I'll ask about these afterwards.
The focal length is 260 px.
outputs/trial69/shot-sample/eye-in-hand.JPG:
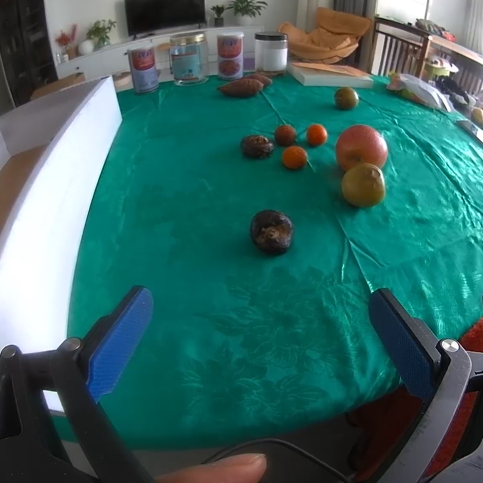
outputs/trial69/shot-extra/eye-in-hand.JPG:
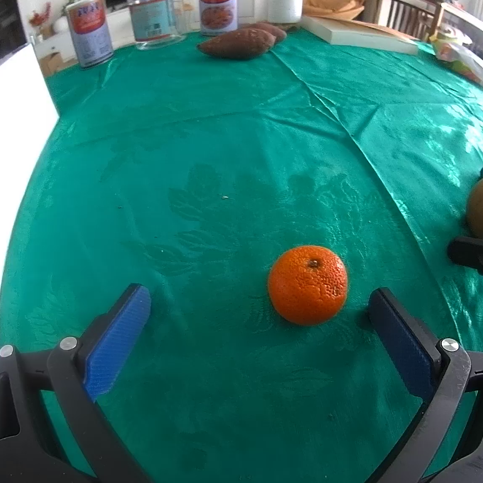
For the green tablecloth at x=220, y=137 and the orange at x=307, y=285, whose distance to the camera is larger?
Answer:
the green tablecloth
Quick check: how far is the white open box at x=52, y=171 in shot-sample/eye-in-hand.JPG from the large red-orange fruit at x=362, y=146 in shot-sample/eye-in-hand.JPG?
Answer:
approx. 34.2 centimeters
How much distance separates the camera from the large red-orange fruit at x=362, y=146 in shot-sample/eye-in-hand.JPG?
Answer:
approx. 28.8 centimeters
